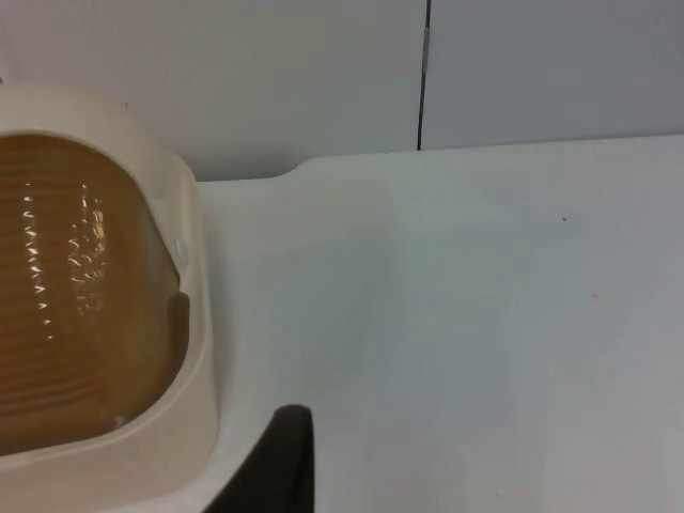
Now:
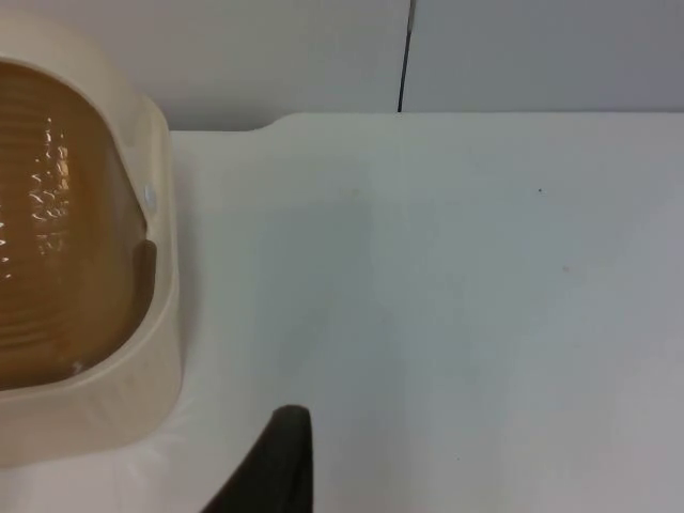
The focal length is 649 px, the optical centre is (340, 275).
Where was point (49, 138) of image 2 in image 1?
[85, 204]
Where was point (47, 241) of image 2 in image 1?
[86, 302]
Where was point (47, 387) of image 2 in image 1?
[91, 441]
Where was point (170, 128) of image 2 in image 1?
[197, 180]
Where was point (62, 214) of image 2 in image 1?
[99, 275]
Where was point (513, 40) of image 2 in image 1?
[525, 72]
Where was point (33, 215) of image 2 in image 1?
[72, 278]
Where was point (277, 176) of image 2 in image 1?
[302, 219]
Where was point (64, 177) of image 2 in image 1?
[100, 240]
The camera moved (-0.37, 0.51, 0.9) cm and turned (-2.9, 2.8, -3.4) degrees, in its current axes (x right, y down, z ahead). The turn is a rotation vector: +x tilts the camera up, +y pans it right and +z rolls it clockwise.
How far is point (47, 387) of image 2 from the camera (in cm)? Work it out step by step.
In image 1: (91, 441)
Lens distortion: small
With the camera's turn undone = (91, 441) rotated by (2.9, -2.8, 3.4) degrees = (48, 393)
Parallax in y = 393 - 387 = 6 px, too small to triangulate
Depth by eye ≈ 35.2 cm
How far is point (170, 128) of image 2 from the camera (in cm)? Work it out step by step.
In image 1: (197, 180)
Lens distortion: small
With the camera's turn undone = (197, 180) rotated by (2.9, -2.8, 3.4) degrees = (169, 135)
Parallax in y = 135 - 128 = 7 px, too small to triangulate
Depth by eye ≈ 70.4 cm
